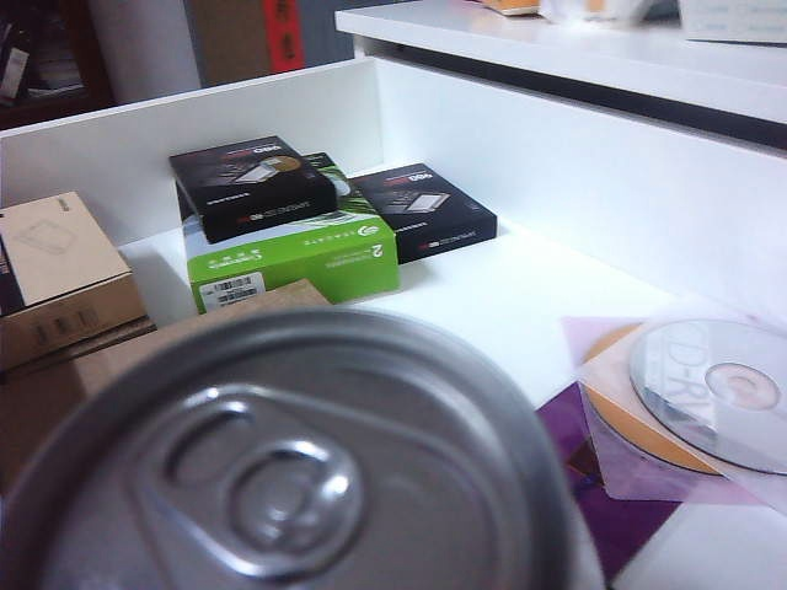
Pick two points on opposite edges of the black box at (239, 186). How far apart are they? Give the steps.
Actual span: about 9.9 cm
Edge pixels: (185, 201), (313, 167)
Span in pixels = sqrt((313 - 185)^2 + (201 - 167)^2) = 132 px
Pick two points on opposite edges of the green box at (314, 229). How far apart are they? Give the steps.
Actual span: about 14.0 cm
Edge pixels: (186, 244), (384, 221)
Span in pixels = sqrt((384 - 186)^2 + (244 - 221)^2) = 199 px
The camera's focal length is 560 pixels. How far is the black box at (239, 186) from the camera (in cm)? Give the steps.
Distance = focal length * actual span / span in pixels = 560 * 9.9 / 132 = 42.0 cm
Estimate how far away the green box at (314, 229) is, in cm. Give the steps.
Distance = focal length * actual span / span in pixels = 560 * 14.0 / 199 = 39.4 cm
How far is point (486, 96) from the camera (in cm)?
46.2
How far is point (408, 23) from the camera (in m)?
0.51
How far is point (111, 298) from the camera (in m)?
0.33
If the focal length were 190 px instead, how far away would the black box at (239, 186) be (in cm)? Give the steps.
Distance = focal length * actual span / span in pixels = 190 * 9.9 / 132 = 14.2 cm
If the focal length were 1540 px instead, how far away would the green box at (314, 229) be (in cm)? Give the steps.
Distance = focal length * actual span / span in pixels = 1540 * 14.0 / 199 = 108.3 cm
